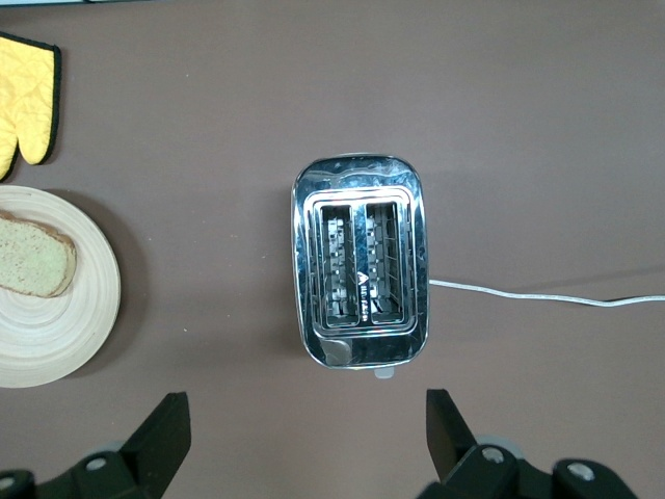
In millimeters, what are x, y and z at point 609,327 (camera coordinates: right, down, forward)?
(449, 126, 652)

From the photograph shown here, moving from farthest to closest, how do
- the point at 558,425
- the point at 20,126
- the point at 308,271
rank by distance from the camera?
the point at 558,425
the point at 20,126
the point at 308,271

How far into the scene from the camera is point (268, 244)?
63.8 cm

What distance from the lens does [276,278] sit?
641mm

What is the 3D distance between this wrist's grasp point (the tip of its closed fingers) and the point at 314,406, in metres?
0.528

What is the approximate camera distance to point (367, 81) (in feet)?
2.050

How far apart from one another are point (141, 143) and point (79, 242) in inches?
7.03

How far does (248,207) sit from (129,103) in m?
0.246

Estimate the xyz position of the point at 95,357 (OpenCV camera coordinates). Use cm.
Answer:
(-39.0, 17.2, 64.8)

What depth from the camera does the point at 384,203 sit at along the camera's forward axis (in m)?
0.461

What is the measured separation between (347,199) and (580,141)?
432 mm

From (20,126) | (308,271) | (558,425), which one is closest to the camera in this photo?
(308,271)

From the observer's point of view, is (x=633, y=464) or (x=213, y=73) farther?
(x=633, y=464)

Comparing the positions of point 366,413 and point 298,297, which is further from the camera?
point 366,413

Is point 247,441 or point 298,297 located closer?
point 298,297

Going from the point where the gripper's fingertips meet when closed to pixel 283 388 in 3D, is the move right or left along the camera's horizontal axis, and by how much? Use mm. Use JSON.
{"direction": "left", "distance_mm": 74}

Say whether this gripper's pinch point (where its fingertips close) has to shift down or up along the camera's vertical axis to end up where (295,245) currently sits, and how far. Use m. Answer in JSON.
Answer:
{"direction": "up", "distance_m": 0.066}

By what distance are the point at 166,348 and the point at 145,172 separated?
0.931 ft

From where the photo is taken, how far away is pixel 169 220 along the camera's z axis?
63.4 cm

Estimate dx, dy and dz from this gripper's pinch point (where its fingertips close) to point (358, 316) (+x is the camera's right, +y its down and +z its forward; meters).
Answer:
(0.039, 0.017, 0.312)

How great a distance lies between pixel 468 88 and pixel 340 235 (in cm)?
33.6

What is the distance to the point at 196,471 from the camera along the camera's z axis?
659 mm

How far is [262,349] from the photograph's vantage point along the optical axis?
0.647 m

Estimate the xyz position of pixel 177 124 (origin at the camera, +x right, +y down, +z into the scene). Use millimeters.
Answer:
(-247, -198, 625)

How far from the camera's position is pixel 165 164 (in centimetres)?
62.9

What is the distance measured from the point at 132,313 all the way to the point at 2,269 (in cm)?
19.3

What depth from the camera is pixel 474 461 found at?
0.337 feet
